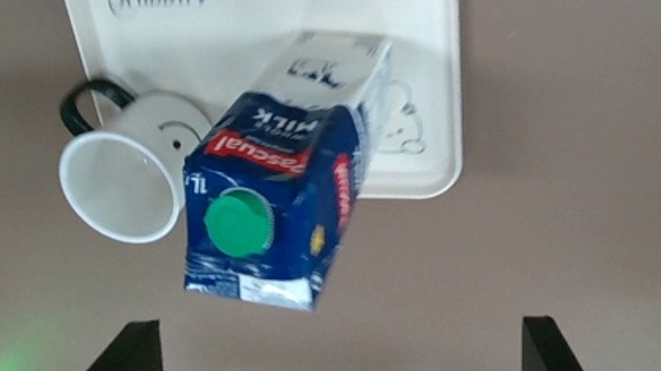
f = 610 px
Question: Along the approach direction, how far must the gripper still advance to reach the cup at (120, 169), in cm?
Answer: 32.5

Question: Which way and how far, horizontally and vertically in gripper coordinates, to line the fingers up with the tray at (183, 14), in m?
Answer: 0.143 left, 0.093 up

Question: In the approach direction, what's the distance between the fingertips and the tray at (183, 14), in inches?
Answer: 13.2

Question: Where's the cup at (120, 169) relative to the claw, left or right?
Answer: left

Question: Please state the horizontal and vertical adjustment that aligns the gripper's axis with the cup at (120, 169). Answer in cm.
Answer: 19.6 left, 3.0 down

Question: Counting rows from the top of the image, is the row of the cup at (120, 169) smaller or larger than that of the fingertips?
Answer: smaller

